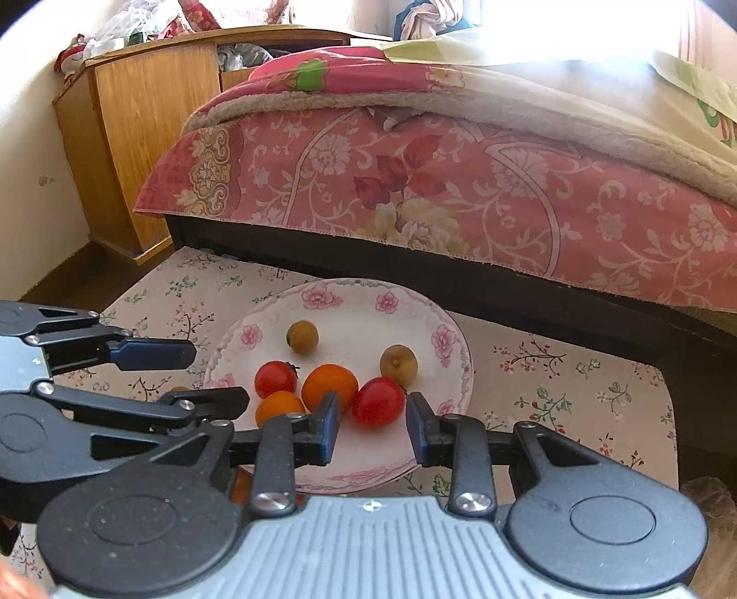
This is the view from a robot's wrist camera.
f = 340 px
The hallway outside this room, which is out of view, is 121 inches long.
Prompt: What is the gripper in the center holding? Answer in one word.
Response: Nothing

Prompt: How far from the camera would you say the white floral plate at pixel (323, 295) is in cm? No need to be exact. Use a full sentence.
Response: The depth of the white floral plate at pixel (323, 295) is 29 centimetres.

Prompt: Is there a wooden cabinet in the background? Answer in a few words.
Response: Yes, there is.

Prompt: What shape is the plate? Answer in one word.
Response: Round

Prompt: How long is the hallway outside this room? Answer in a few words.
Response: 121 inches

